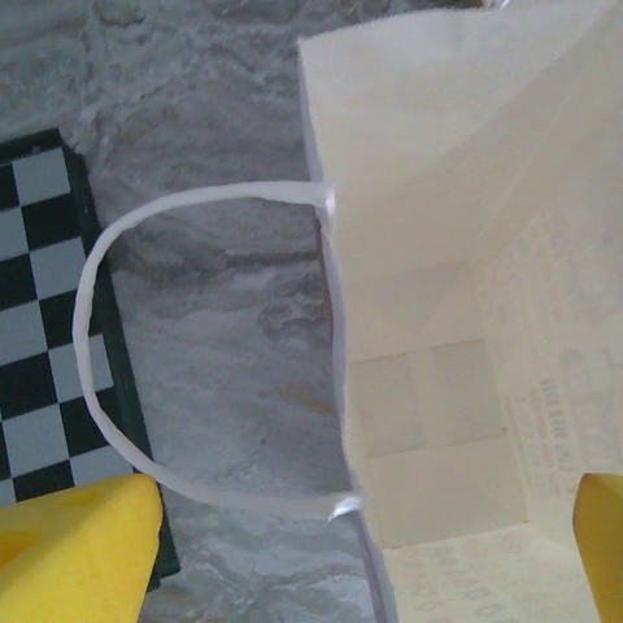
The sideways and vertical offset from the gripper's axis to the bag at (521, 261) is 0.09 m right and 0.03 m down.
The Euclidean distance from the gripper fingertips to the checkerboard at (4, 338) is 0.38 m.
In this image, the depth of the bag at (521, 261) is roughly 0.30 m.
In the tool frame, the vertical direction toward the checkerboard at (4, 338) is down.
